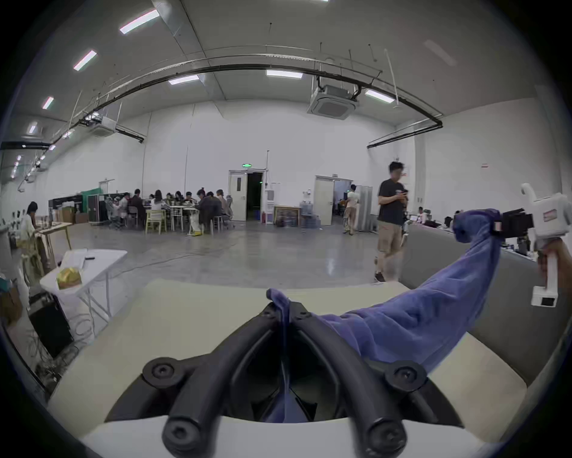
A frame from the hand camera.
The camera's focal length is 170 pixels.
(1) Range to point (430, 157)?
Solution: Around 5.55 m.
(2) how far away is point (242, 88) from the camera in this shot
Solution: Approximately 5.04 m.
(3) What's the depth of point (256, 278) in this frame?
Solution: Close to 2.31 m.
